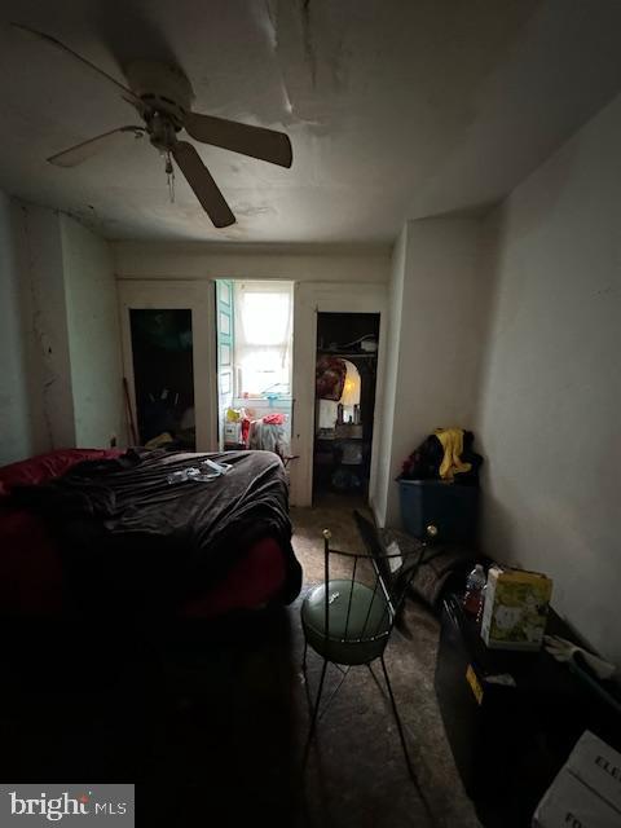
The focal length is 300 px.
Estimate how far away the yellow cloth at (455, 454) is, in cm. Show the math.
Opposite edges: (445, 428), (450, 480)
Actual size: about 36.9 cm
Size in the image = sqrt((450 - 445)^2 + (480 - 428)^2) = 52 px
Depth = focal length * actual size / size in the image = 300 * 36.9 / 52 = 212.9 cm
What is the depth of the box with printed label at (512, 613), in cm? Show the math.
Opposite edges: (516, 568), (516, 650)
Actual size: about 28.0 cm
Size in the image = 650 - 568 = 82 px
Depth = focal length * actual size / size in the image = 300 * 28.0 / 82 = 102.4 cm
